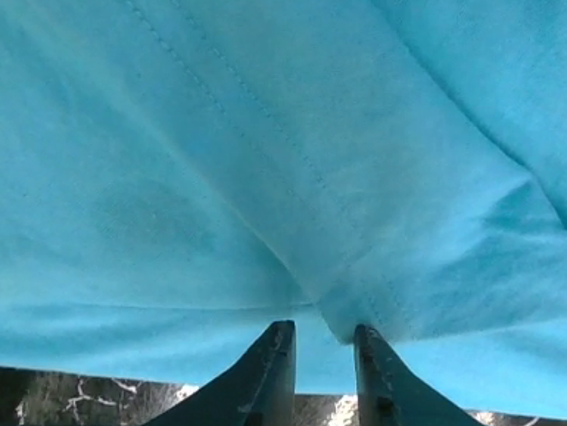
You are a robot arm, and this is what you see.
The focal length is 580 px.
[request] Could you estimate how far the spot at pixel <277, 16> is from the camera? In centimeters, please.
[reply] 12.0 centimeters
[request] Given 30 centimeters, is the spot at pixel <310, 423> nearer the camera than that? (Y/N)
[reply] Y
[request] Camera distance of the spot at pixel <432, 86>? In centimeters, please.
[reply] 13.0 centimeters
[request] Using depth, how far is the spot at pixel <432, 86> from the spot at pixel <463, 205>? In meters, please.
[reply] 0.032 meters
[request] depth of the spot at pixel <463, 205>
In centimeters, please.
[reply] 14.3 centimeters
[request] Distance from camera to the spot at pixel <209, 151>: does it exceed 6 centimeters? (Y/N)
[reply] Y
